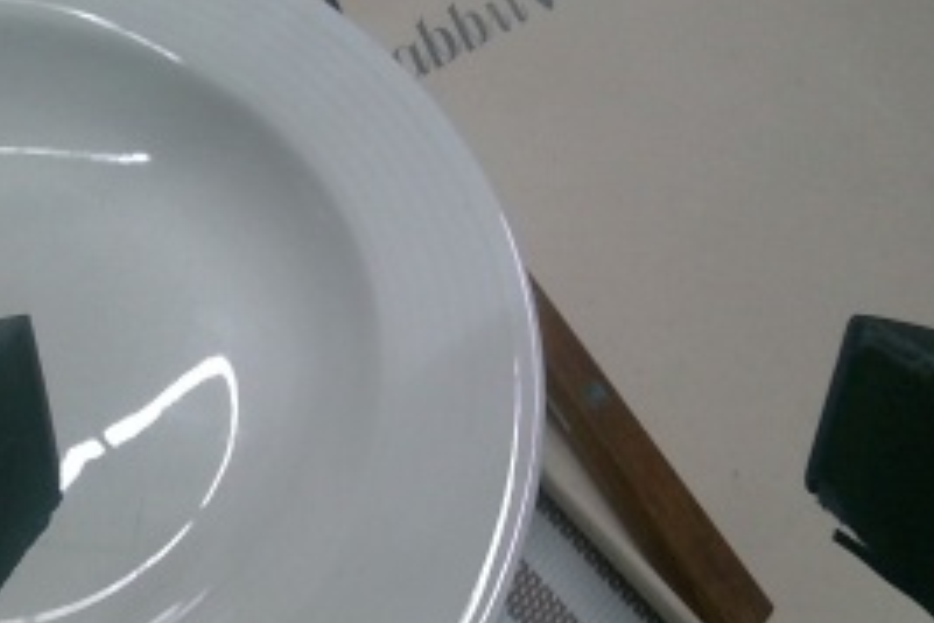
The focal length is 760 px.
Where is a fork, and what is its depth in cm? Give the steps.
Position in the image: (648, 495)
Opposite edges: (599, 488), (656, 447)
Apparent span = √((656 - 599)² + (488 - 447)²) = 70 px
Actual span ≈ 1.6 cm
Depth = focal length · actual span / apparent span = 760 · 1.6 / 70 = 17.4 cm
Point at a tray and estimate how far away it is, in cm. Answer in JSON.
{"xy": [732, 204], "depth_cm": 21.8}
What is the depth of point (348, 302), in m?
0.16
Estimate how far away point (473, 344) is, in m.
0.15
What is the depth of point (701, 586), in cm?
16.1
